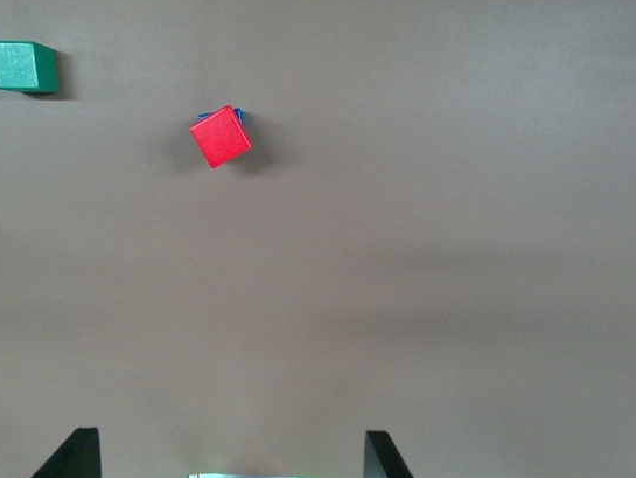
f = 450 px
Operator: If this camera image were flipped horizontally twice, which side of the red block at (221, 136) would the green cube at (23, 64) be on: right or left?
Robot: left
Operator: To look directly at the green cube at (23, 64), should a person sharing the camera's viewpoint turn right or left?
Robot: left
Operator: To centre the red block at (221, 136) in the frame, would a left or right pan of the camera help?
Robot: left
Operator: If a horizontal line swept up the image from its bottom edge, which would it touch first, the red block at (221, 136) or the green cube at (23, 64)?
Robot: the red block
